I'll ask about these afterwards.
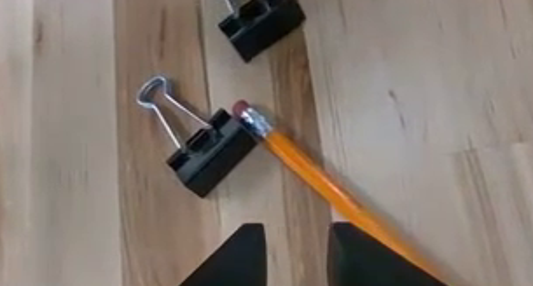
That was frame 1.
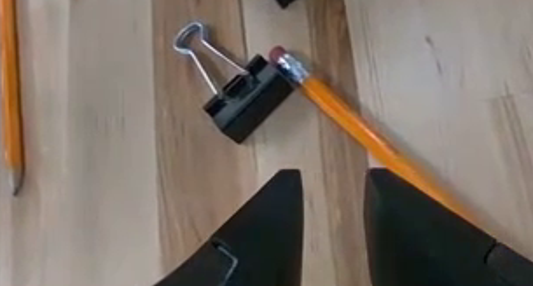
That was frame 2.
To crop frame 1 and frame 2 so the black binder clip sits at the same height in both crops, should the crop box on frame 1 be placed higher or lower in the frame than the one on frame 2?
lower

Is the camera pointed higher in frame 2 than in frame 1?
no

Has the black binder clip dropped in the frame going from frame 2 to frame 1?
yes

